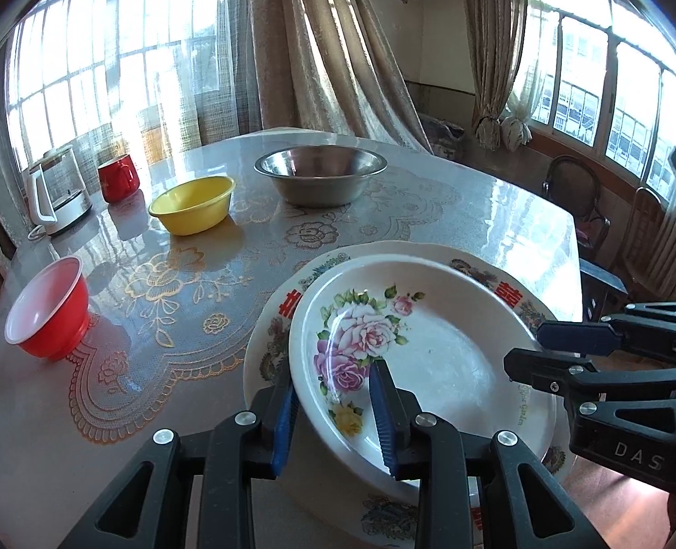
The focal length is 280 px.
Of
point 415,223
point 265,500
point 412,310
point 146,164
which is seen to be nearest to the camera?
point 265,500

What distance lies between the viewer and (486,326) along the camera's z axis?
0.158 meters

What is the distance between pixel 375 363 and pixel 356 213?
25.2 centimetres

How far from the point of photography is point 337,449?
3.07 inches

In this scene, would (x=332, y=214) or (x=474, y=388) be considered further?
(x=332, y=214)

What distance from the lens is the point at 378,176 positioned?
1.472 ft

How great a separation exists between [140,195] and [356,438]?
567 mm

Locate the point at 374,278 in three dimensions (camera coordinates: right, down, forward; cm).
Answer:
(2.2, 0.2, 16.8)

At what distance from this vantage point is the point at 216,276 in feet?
0.772

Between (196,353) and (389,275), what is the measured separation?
0.471ft

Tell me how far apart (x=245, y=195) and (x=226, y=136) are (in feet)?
2.776

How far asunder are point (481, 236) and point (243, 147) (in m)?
0.622

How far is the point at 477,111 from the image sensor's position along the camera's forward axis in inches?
65.59

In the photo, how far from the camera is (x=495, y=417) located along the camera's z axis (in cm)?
12.0

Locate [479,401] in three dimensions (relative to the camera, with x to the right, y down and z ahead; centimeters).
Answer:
(8.2, 7.1, 13.0)

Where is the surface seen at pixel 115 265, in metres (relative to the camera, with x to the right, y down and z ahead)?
(-0.267, -0.017, 0.251)

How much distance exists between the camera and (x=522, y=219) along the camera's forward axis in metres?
0.371

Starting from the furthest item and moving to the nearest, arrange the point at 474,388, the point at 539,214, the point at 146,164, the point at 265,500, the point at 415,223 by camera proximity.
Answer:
the point at 146,164, the point at 539,214, the point at 415,223, the point at 474,388, the point at 265,500

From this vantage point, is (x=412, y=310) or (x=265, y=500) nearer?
(x=265, y=500)

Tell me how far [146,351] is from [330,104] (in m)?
1.086

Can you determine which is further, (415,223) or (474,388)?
(415,223)

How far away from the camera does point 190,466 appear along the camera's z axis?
0.056m

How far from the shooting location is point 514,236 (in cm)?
31.9
